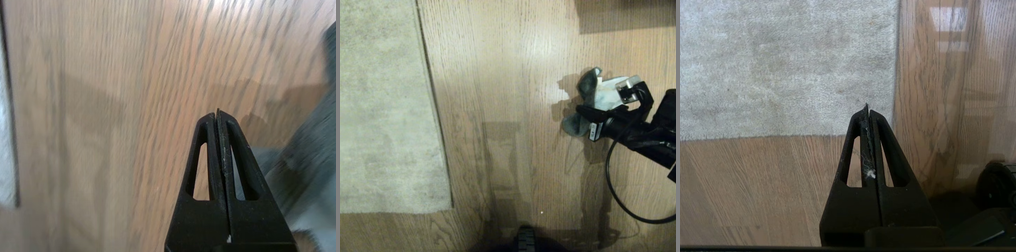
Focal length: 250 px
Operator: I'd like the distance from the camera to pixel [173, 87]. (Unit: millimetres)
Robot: 237
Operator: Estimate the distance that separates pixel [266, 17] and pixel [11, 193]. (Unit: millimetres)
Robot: 525
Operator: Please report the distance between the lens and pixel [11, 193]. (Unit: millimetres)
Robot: 497
